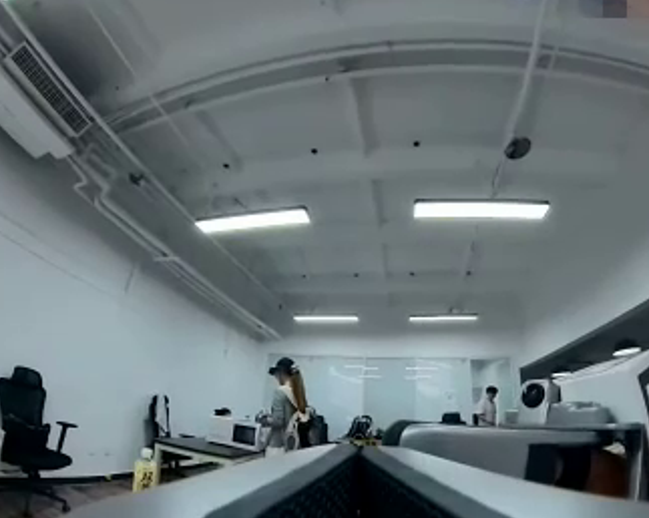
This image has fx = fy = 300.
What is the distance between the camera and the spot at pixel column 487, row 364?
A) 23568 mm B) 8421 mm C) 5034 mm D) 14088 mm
C)

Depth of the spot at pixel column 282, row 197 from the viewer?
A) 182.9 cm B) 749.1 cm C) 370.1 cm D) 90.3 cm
C)

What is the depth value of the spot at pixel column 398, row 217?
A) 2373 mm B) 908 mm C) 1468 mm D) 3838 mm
D)

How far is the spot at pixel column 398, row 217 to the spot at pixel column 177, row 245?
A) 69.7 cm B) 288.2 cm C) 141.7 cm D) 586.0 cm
B)

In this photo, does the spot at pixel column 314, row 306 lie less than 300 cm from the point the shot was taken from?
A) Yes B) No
B)

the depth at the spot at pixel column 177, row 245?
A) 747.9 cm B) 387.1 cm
B)

